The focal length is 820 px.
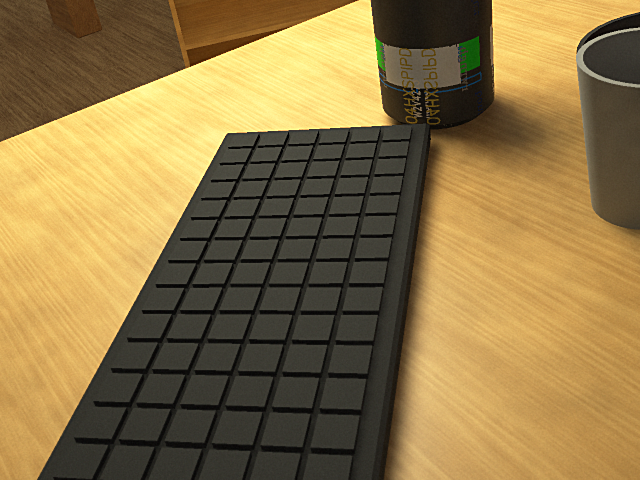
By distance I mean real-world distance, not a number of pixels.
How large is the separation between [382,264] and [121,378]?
5.01 inches

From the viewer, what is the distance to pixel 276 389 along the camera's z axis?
1.077 ft

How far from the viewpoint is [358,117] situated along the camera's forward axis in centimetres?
54.3

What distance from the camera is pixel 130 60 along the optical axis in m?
2.654

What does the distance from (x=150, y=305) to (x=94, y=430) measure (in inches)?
2.97

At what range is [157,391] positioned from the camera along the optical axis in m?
0.333

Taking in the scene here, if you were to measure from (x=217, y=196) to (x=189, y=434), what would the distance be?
172 mm

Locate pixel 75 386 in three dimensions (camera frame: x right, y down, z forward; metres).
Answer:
(-0.110, 0.066, 0.368)

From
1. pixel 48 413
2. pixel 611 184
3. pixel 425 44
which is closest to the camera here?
pixel 48 413

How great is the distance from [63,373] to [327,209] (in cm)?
15.5

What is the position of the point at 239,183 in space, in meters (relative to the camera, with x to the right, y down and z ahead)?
(-0.046, -0.032, 0.467)

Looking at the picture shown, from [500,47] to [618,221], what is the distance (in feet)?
0.782

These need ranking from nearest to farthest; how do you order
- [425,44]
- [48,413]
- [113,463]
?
[113,463] → [48,413] → [425,44]

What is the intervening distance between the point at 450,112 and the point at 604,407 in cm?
23.6

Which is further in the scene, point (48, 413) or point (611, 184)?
point (611, 184)

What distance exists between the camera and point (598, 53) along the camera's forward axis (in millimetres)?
397

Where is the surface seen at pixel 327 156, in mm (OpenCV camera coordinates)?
(4, -48, 472)

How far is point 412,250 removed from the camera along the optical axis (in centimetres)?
39.8

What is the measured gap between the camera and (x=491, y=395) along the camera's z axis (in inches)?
12.90

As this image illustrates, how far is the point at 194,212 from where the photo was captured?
1.452 feet

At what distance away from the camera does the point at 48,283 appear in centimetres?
43.8

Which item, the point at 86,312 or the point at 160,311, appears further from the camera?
the point at 86,312

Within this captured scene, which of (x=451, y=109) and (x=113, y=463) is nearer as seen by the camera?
(x=113, y=463)
